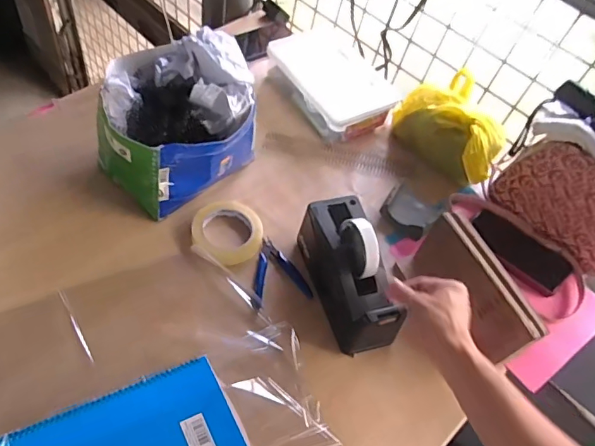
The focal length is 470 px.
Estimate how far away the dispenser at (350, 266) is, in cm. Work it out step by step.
Endpoints: (322, 200), (376, 349)
Actual size ≈ 21.7 cm
Size in pixels = √((376 − 322)² + (349 − 200)²) = 158 px
Depth = focal length × actual size ÷ size in pixels = 470 × 21.7 ÷ 158 = 64.6 cm
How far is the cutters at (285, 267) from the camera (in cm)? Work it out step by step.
Endpoints: (262, 242), (262, 299)
Actual size ≈ 8.5 cm
Size in pixels = 299 − 242 = 57 px
Depth = focal length × actual size ÷ size in pixels = 470 × 8.5 ÷ 57 = 70.1 cm
